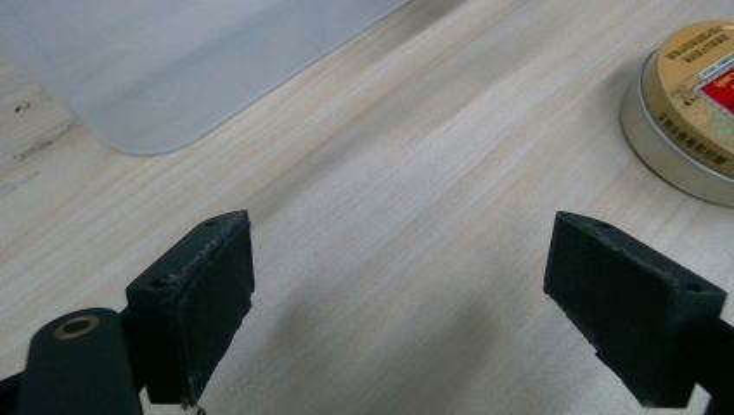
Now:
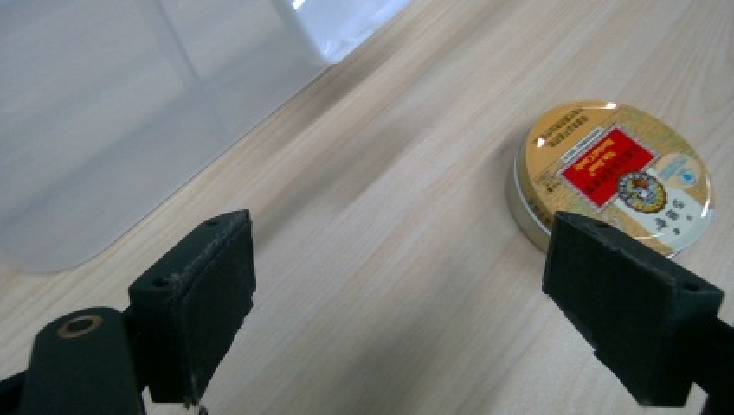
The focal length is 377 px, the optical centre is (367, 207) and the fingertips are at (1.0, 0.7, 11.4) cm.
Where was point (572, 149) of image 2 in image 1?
[711, 66]
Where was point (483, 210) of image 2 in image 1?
[594, 134]
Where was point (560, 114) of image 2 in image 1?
[695, 32]
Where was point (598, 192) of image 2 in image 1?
out of view
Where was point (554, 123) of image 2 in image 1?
[689, 40]
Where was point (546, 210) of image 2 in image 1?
[683, 122]
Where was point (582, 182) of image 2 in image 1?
[725, 98]
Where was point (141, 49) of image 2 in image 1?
out of view
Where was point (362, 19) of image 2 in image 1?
out of view
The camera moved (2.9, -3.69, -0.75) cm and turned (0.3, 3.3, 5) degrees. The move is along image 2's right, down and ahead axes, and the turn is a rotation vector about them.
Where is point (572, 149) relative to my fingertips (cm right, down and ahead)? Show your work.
In image 1: (711, 66)
Lens distortion: small
Corrected for the turn = (711, 66) rotated by (-0.3, -3.3, -5) degrees = (660, 48)
Shift in y = 48 − 149 = -101 px
Pixels from centre = 48 − 207 = -159 px
Depth = (focal length × move down − pixels from centre × move ahead) ÷ shift = (377 × (-3.69) − (-159) × (-0.75)) ÷ (-101) = (-1391.13 − 119.25) ÷ (-101) = -1510.38 ÷ (-101) = 15.0 cm
Right of the camera = (x − centre x) × depth ÷ focal length = (572 − 367) × 15.0 ÷ 377 = 8.2 cm
Down from the camera = (y − centre y) × depth ÷ focal length = (149 − 207) × 15.0 ÷ 377 = -2.3 cm
From the fingertips = (right, down, depth) − fingertips = (8.2, -2.3, 15.0) − (1.0, 0.7, 11.4) = (7.2, -3.0, 3.6) cm
Between the fingers? no
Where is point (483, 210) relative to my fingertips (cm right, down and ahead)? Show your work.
In image 1: (594, 134)
Lens distortion: small
Corrected for the turn = (594, 134) rotated by (-0.3, -3.3, -5) degrees = (558, 120)
Shift in y = 120 − 210 = -90 px
Pixels from centre = 120 − 207 = -87 px
Depth = (focal length × move down − pixels from centre × move ahead) ÷ shift = (377 × (-3.69) − (-87) × (-0.75)) ÷ (-90) = (-1391.13 − 65.25) ÷ (-90) = -1456.38 ÷ (-90) = 16.2 cm
Right of the camera = (x − centre x) × depth ÷ focal length = (483 − 367) × 16.2 ÷ 377 = 5.0 cm
Down from the camera = (y − centre y) × depth ÷ focal length = (210 − 207) × 16.2 ÷ 377 = 0.1 cm
From the fingertips = (right, down, depth) − fingertips = (5.0, 0.1, 16.2) − (1.0, 0.7, 11.4) = (4.0, -0.6, 4.8) cm
Between the fingers? no
